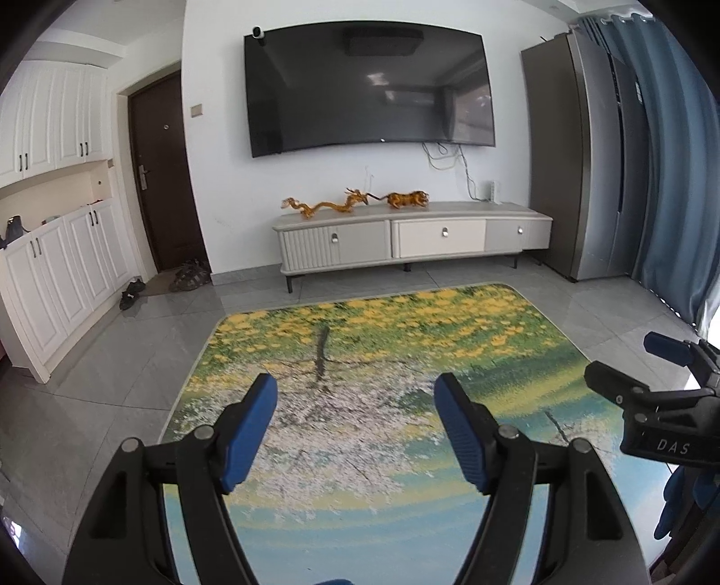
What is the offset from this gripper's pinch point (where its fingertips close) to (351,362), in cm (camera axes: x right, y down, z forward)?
(-0.6, 4.5, 23.9)

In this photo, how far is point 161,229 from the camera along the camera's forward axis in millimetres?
2101

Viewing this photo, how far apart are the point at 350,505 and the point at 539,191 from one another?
7.134 feet

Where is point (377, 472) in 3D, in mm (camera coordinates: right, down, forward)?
(20, 158, 223)

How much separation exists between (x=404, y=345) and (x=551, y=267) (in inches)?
72.45

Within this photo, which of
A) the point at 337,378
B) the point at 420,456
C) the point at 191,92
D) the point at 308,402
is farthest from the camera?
the point at 191,92

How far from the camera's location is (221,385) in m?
0.339

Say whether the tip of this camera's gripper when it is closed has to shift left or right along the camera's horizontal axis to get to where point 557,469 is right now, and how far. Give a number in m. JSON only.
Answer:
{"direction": "right", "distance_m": 0.059}

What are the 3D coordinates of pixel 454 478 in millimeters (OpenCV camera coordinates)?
(90, 161, 205)

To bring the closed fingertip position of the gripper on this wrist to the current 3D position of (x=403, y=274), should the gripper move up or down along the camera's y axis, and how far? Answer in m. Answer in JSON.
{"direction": "up", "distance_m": 0.215}

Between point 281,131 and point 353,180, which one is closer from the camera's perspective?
point 281,131

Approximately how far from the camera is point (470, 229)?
4.924 ft

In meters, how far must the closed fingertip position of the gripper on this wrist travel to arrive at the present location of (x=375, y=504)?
0.155

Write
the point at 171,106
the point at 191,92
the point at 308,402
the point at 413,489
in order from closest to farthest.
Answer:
the point at 413,489 < the point at 308,402 < the point at 191,92 < the point at 171,106

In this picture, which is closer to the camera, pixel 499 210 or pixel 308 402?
pixel 308 402

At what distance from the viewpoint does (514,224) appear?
1500mm

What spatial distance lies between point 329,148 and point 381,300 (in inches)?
52.56

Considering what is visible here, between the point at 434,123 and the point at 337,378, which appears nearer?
the point at 337,378

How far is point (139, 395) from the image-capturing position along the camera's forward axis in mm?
888

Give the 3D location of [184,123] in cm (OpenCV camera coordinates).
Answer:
(-113.0, -118.4, 125.9)

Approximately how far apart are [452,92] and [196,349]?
6.793 ft

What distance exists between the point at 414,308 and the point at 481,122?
1.640 m

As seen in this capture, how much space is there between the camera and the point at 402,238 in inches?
59.03

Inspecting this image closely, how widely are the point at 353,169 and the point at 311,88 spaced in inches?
22.88

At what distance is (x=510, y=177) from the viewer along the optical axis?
1.637 metres

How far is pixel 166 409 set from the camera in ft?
2.741

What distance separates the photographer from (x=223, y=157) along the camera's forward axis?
55.67 inches
